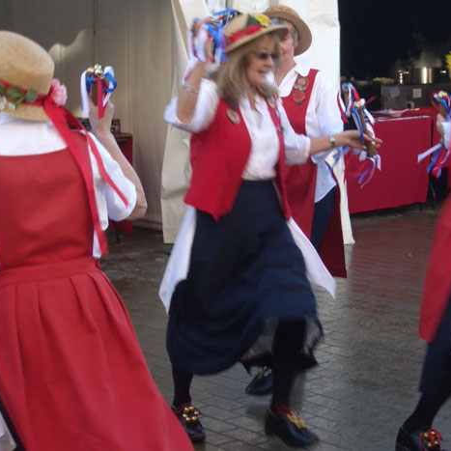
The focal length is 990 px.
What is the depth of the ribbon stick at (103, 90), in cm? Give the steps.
Endpoints: (99, 64), (100, 118)
Actual span ≈ 18.8 cm
Span in the image = √((100 − 99)² + (118 − 64)²) = 54 px
Distance from the camera = focal length × actual span / span in the image = 990 × 18.8 / 54 = 344.7 cm
